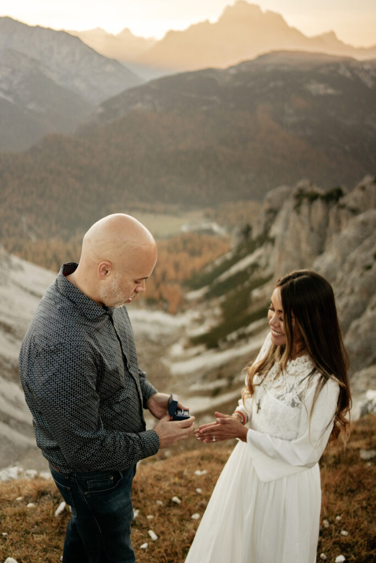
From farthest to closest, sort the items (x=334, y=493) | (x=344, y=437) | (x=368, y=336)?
(x=368, y=336), (x=334, y=493), (x=344, y=437)

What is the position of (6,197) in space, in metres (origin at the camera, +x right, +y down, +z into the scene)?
(-9.05, -4.22, 20.36)

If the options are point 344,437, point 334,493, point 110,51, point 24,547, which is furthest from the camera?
point 110,51

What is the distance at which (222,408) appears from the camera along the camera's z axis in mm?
12938

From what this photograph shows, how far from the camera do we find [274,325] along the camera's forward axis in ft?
7.96

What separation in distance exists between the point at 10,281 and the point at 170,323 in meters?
7.13

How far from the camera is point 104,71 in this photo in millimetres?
26047

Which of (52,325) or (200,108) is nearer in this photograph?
(52,325)

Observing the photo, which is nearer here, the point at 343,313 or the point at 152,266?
the point at 152,266

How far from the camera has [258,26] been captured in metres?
25.4

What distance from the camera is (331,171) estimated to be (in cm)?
2648

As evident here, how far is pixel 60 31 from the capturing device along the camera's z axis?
24.0 metres

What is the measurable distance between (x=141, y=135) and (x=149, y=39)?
264 inches

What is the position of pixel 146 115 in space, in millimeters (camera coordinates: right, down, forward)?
(-2682, -10641, 26109)

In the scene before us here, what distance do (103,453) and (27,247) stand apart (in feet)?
65.1

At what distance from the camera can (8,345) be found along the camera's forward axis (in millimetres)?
14094

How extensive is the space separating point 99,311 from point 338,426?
5.54 feet

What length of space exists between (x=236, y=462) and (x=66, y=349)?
57.8 inches

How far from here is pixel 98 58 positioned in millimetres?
25266

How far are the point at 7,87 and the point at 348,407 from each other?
24.2 m

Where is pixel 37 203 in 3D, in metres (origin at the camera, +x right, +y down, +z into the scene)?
(-8.00, -4.13, 21.59)

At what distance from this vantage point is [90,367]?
195cm

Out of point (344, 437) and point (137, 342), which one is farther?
point (137, 342)
